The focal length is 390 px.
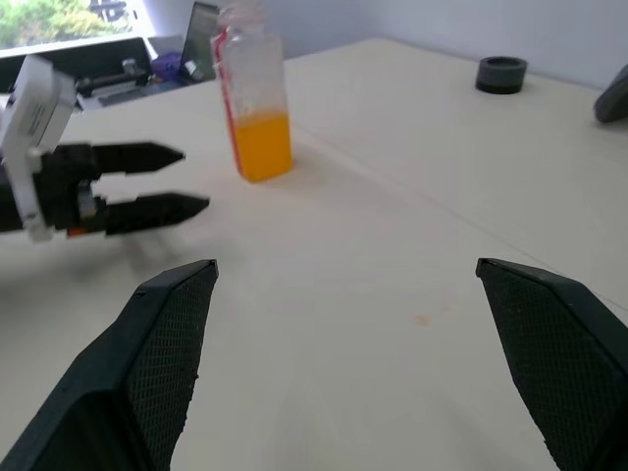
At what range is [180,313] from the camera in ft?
0.251

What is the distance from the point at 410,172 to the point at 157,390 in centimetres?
35.3

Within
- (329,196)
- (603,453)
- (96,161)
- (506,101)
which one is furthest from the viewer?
(506,101)

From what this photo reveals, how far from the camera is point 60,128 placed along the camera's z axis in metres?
0.223

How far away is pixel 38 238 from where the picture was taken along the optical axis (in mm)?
245

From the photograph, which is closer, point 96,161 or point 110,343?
point 110,343

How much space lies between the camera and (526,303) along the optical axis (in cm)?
8.0

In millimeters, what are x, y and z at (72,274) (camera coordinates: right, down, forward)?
(-177, 29, 291)

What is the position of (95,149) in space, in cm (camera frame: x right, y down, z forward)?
(-14.9, -6.1, 27.2)

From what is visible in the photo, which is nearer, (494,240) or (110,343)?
(110,343)

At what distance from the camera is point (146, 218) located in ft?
0.934

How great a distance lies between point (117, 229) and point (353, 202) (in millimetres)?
192

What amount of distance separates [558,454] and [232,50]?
33.6 centimetres

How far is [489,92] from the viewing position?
0.542 meters

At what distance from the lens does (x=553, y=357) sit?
0.234ft

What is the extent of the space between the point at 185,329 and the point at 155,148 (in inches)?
10.60

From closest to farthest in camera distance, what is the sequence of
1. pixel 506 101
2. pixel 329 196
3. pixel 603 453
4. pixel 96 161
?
pixel 603 453
pixel 96 161
pixel 329 196
pixel 506 101

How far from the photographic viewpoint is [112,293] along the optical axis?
273 mm

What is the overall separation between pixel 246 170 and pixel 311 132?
0.127 metres

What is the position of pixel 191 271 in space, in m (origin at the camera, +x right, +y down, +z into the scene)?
(-0.026, 0.008, 0.087)

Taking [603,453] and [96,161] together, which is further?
[96,161]

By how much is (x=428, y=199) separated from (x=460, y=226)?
4.4 cm

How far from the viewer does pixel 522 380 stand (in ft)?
0.268
